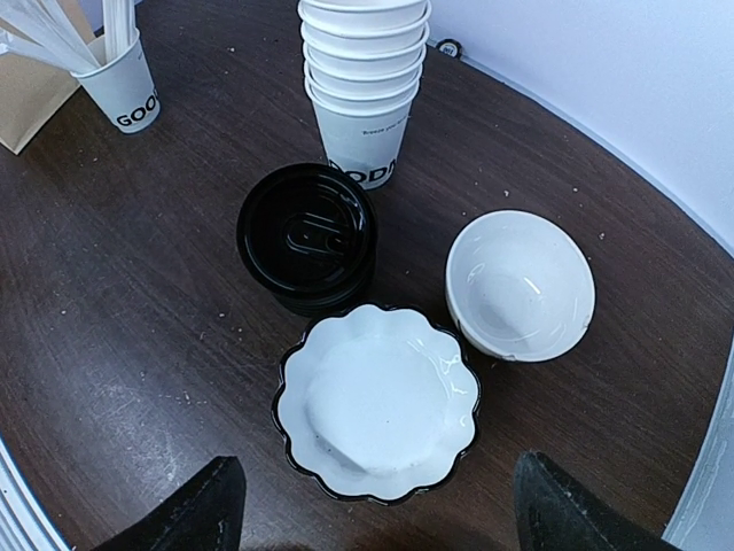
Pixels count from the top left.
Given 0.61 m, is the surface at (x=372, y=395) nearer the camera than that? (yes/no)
Yes.
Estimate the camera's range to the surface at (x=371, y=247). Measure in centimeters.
25.5 cm.
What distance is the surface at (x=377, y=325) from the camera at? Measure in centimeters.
28.5 cm.
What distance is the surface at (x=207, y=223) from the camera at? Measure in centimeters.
34.6 cm.
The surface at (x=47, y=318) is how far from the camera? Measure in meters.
0.300 m.
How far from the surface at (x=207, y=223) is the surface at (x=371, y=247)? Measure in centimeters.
18.3 cm.
